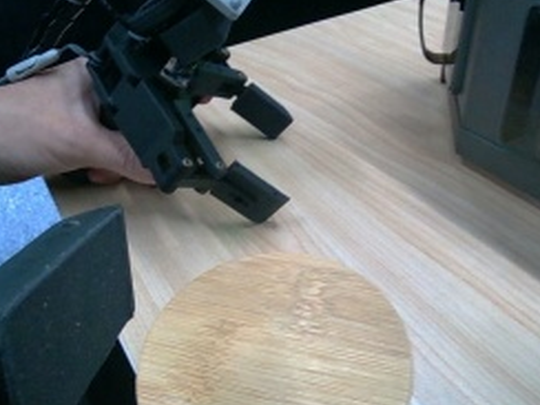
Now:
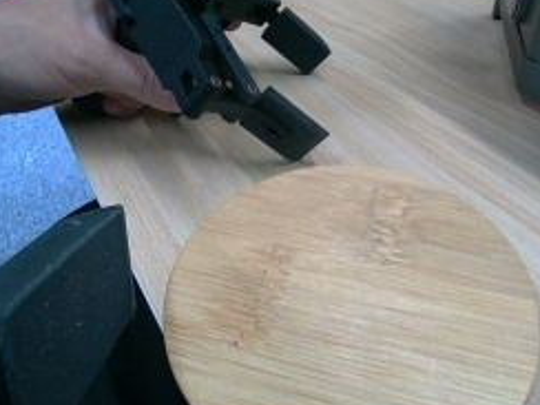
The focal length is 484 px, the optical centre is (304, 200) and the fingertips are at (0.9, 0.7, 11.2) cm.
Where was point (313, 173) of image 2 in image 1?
[254, 260]
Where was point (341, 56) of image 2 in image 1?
[304, 121]
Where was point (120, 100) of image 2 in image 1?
[104, 172]
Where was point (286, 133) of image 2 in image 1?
[251, 201]
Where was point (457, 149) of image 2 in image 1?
[402, 209]
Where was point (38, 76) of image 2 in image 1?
[32, 157]
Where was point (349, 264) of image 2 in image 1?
[276, 335]
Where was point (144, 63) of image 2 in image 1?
[125, 143]
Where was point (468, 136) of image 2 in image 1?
[413, 196]
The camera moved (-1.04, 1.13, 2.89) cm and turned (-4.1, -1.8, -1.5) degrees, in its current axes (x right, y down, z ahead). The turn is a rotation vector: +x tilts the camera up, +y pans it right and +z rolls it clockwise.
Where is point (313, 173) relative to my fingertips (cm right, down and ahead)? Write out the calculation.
Same point in image 1: (254, 260)
Lens distortion: small
Without the rotation = (254, 260) rotated by (4.1, 1.8, 1.5) degrees = (269, 224)
Parallax in y = 224 − 173 = 51 px
Pixels from centre = 224 − 200 = 24 px
Depth = (focal length × move down − pixels from centre × move ahead) / parallax = (484 × 1.13 − 24 × 2.89) / 51 = (546.92 − 69.36) / 51 = 477.56 / 51 = 9.4 cm
Right of the camera = (x − centre x) × depth / focal length = (313 − 304) × 9.4 / 484 = 0.2 cm
Down from the camera = (y − centre y) × depth / focal length = (173 − 200) × 9.4 / 484 = -0.5 cm
Offset = (right, down, depth) − fingertips = (0.2, -0.5, 9.4) − (0.9, 0.7, 11.2) = (-0.7, -1.2, -1.8) cm
Between the fingers? maybe
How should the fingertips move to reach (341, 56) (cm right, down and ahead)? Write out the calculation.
Same point in image 1: (304, 121)
Lens distortion: small
Without the rotation = (304, 121) rotated by (4.1, 1.8, 1.5) degrees = (322, 85)
Parallax in y = 85 − 56 = 29 px
Pixels from centre = 85 − 200 = -115 px
Depth = (focal length × move down − pixels from centre × move ahead) / parallax = (484 × 1.13 − (-115) × 2.89) / 29 = (546.92 − (-332.35)) / 29 = 879.27 / 29 = 30.3 cm
Right of the camera = (x − centre x) × depth / focal length = (341 − 304) × 30.3 / 484 = 2.3 cm
Down from the camera = (y − centre y) × depth / focal length = (56 − 200) × 30.3 / 484 = -9.0 cm
Offset = (right, down, depth) − fingertips = (2.3, -9.0, 30.3) − (0.9, 0.7, 11.2) = (1.4, -9.7, 19.1) cm
Between the fingers? no
